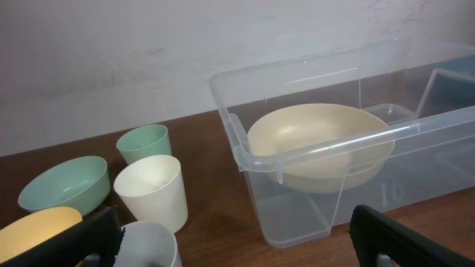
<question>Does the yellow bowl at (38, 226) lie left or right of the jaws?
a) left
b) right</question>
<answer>a</answer>
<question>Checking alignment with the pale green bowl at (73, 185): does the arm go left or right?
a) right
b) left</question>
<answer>b</answer>
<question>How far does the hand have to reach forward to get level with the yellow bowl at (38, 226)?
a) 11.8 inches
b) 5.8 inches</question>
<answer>b</answer>
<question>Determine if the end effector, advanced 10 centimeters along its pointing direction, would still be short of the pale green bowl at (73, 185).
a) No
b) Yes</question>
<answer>b</answer>
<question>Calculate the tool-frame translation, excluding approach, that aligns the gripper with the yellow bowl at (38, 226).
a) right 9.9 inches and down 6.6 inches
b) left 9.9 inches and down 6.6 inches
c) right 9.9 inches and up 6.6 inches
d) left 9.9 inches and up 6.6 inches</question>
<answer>b</answer>
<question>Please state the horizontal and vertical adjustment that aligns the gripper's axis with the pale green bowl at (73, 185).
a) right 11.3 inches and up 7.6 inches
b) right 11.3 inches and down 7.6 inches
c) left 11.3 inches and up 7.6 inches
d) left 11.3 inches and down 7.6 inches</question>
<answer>d</answer>
